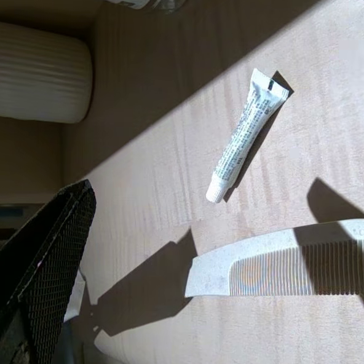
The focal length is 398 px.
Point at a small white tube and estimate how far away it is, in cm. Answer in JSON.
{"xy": [246, 134], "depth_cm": 18.9}
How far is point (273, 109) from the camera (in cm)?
18.2
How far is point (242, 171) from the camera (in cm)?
20.8
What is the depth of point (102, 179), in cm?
39.9
